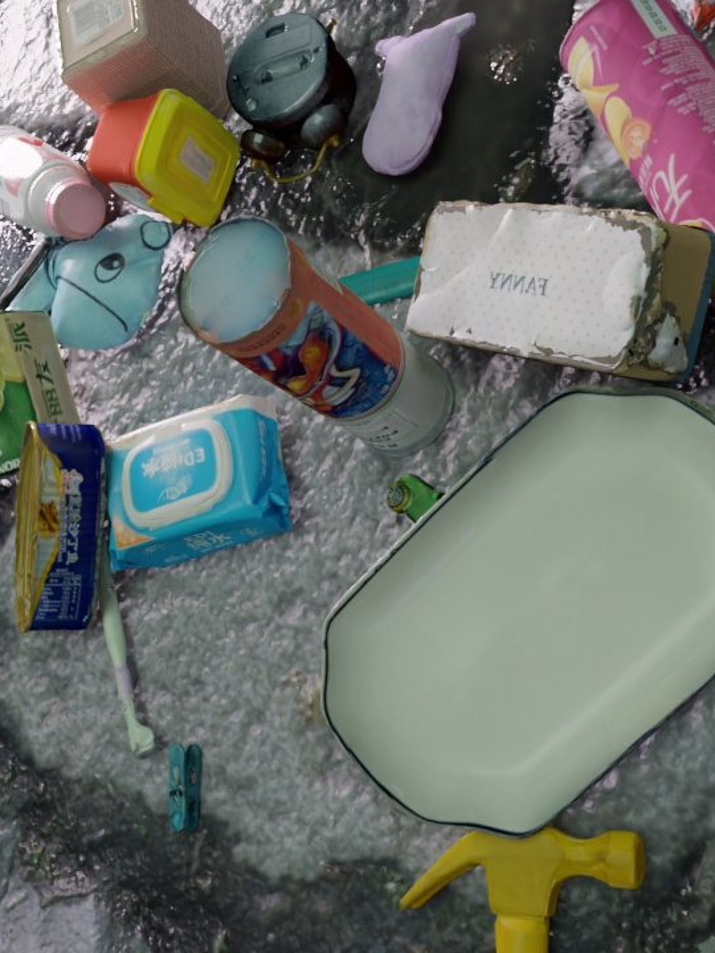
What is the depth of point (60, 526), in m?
0.816
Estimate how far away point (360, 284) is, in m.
0.812
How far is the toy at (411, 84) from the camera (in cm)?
81.2
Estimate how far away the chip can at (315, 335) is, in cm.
69.1
